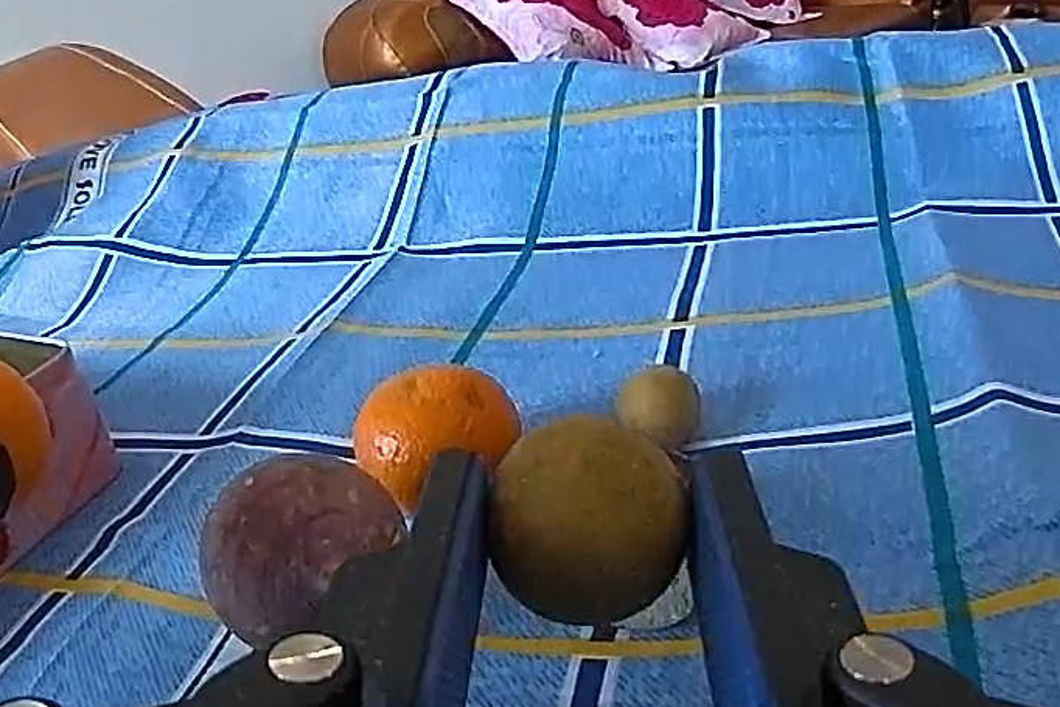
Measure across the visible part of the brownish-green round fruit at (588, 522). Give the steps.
True size ≈ 2.6 cm
Endpoints: (581, 625), (597, 414)
Size in pixels = √((597 − 581)² + (625 − 414)²) = 212 px
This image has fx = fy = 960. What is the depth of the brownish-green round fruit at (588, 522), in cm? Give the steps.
Distance from the camera = focal length × true size / size in pixels = 960 × 2.6 / 212 = 11.8 cm
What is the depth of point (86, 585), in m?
0.230
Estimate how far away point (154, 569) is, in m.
0.235
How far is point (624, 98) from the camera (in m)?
0.468
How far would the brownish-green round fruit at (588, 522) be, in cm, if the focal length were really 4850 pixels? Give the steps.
Distance from the camera = focal length × true size / size in pixels = 4850 × 2.6 / 212 = 59.5 cm
